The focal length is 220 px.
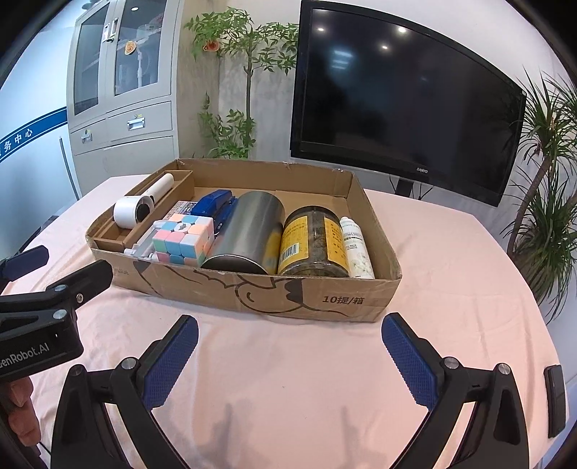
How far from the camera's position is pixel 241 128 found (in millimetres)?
982

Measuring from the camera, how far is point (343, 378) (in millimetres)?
216

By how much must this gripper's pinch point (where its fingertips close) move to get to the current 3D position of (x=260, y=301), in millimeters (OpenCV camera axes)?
(-33, 29, 125)

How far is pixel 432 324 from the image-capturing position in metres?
0.271

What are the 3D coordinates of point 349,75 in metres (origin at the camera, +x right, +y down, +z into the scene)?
(0.225, -0.625, 0.611)

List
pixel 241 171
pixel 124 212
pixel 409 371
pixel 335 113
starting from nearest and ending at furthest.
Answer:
1. pixel 409 371
2. pixel 124 212
3. pixel 241 171
4. pixel 335 113

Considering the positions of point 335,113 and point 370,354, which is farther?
point 335,113

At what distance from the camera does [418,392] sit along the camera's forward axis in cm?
6.2

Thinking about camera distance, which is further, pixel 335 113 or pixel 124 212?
pixel 335 113

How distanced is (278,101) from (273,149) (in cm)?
25.6

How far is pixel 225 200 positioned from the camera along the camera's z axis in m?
0.383

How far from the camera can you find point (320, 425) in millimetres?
173

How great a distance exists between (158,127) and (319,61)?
68.3 cm

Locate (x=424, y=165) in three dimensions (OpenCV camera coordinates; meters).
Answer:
(0.552, -0.325, 0.731)

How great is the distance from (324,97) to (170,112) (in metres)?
0.599

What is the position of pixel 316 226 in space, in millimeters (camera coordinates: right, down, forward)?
(39, -27, 302)

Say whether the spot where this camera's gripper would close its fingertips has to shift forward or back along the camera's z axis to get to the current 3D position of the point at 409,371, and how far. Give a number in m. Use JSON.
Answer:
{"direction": "back", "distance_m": 0.056}

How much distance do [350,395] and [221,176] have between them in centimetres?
52.1

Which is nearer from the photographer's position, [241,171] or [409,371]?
[409,371]

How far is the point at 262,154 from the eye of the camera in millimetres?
1086

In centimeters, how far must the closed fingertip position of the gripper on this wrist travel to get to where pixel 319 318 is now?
15.8

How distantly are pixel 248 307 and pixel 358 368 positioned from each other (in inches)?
6.09

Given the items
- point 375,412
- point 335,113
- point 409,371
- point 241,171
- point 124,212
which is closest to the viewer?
point 409,371

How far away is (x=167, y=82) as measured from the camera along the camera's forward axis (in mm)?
578

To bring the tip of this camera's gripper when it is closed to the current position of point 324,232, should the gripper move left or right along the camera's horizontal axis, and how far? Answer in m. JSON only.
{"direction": "right", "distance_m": 0.048}

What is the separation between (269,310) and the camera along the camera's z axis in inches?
10.45

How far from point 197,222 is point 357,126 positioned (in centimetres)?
72.9
